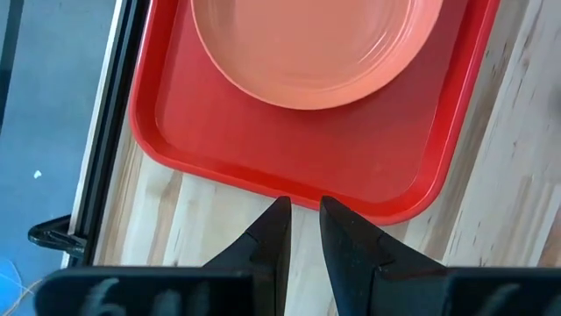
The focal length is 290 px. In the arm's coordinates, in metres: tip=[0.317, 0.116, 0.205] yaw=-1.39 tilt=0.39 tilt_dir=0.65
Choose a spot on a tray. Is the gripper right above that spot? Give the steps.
Tray: pixel (363, 153)
Where the gripper would land: (327, 177)
Offset right in the picture ~ 0.039 m
Offset up in the picture ~ 0.026 m
Picture right, in the arm's axes = (cos(yaw), sin(yaw)) = (cos(-1.39), sin(-1.39)) = (0.180, -0.984)
Picture up, in the arm's axes = (-sin(yaw), cos(yaw)) = (0.984, 0.180)
Move = offset right * picture right + offset up * picture up = 0.039 * (0.180, -0.984) + 0.026 * (0.984, 0.180) = (0.033, -0.034) m
Target = tip + move = (0.317, 0.116) + (0.033, -0.034) = (0.350, 0.082) m
Distance to move = sqrt(0.033**2 + (-0.034)**2) = 0.047 m
Lined up (within 0.02 m)? 0.047 >= 0.02, so no
